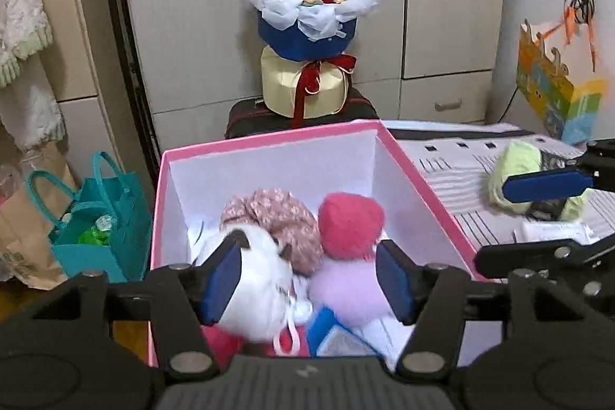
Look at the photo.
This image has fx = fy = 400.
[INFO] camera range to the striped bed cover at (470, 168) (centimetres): 50
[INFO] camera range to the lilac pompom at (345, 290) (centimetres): 30
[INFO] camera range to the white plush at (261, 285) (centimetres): 26
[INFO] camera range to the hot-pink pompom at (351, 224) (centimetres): 31
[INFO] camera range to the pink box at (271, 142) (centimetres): 36
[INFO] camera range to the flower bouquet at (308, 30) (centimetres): 69
